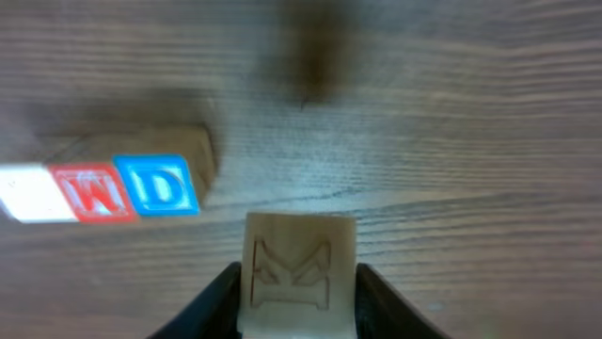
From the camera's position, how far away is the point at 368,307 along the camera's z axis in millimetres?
76

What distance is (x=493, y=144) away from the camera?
14.3 centimetres

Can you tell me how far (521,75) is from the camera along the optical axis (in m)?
0.127

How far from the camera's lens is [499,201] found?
0.158 m

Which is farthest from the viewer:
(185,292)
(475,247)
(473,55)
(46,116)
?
(185,292)

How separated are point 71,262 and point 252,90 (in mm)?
171

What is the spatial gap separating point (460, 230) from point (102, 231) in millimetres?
209

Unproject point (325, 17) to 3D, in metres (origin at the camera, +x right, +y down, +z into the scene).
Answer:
(0.011, -0.059, 0.119)

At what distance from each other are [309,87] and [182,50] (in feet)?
0.183

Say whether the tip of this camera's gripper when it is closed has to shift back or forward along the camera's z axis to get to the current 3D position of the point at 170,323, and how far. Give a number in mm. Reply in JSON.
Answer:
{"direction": "back", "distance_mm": 35}

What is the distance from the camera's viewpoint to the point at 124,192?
0.129 m

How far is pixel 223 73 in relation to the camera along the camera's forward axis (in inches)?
5.21

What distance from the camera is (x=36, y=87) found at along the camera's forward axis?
0.139 m

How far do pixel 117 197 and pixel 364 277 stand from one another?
10.9 centimetres

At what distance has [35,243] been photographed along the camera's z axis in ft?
0.626

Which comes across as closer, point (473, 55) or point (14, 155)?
point (473, 55)

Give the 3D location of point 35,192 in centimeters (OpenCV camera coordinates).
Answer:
(-11.5, 1.1, 13.2)

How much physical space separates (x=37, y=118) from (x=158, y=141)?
6.7 cm

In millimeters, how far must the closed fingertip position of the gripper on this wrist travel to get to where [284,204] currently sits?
73

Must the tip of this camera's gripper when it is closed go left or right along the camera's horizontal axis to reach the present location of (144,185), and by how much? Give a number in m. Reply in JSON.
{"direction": "left", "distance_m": 0.064}

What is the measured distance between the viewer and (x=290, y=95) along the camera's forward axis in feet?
0.445

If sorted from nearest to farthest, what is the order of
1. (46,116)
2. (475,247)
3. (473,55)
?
(473,55) → (46,116) → (475,247)

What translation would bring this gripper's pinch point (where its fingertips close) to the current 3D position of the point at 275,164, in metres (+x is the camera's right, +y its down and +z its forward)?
(-0.011, -0.037, 0.059)

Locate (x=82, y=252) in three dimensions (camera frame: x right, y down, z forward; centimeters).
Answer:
(-13.8, 5.4, 19.3)

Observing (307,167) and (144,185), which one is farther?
(307,167)

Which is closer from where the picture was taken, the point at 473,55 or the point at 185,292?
the point at 473,55
